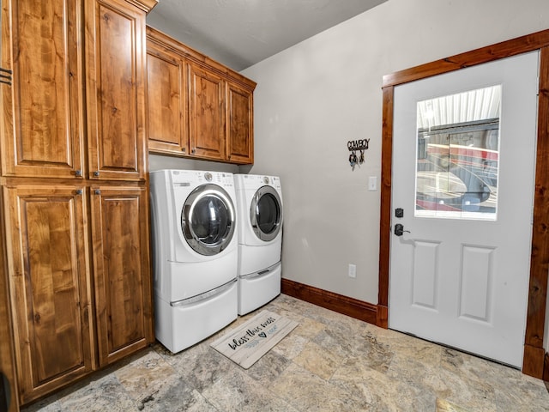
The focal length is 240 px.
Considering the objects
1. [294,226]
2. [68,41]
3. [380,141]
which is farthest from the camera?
[294,226]

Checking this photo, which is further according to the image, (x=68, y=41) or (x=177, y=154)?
(x=177, y=154)

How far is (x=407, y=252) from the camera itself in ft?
6.22

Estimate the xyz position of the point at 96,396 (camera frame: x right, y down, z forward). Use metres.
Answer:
(-1.01, 1.08, 1.34)

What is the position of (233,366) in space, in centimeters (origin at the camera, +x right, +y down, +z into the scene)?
(-27, 107, 157)

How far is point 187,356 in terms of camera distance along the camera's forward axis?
1.66 metres

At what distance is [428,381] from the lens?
1431mm

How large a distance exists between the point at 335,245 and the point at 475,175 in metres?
1.18

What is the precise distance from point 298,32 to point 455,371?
9.72 ft

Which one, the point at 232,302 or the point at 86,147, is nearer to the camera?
the point at 86,147

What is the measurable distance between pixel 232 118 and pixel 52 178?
5.70 feet

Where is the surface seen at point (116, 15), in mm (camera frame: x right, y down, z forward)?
(-994, -1193, 1479)

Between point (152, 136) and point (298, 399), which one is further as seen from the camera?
point (152, 136)

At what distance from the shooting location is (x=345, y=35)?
6.93 ft

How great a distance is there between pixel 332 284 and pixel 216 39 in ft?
8.78

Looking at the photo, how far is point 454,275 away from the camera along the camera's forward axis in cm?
172

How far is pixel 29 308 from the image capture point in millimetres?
1203

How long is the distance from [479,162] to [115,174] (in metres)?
2.42

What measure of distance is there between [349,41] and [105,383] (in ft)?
10.2

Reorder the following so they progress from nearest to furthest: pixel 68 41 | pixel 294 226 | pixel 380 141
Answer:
pixel 68 41
pixel 380 141
pixel 294 226

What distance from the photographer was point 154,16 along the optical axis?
6.62 ft

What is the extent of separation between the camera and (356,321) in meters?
2.11

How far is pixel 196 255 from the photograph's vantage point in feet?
5.63
